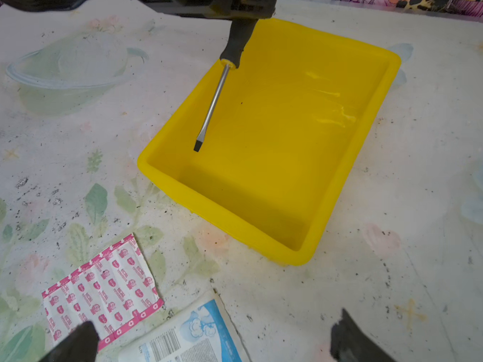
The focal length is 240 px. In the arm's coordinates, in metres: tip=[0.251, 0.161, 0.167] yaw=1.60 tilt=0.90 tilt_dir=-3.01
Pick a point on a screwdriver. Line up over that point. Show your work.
Screwdriver: pixel (232, 51)
Going straight down, the gripper lands at: (234, 319)
Gap right in the picture ≈ 0.012 m
Gap up in the picture ≈ 0.185 m
Picture right, in the arm's axes = (cos(yaw), sin(yaw)) = (cos(1.60), sin(1.60)) = (-0.029, 1.000)
Picture up, in the arm's axes = (-sin(yaw), cos(yaw)) = (-1.000, -0.029)
Move = gap right · picture right + gap up · picture up = 0.012 · (-0.029, 1.000) + 0.185 · (-1.000, -0.029) = (-0.185, 0.007) m
Goal = tip + move = (0.251, 0.161) + (-0.185, 0.007) = (0.066, 0.168) m
Distance to move = √((-0.185)² + 0.007²) = 0.185 m
Already lined up (within 0.02 m)? 0.185 ≥ 0.02, so no
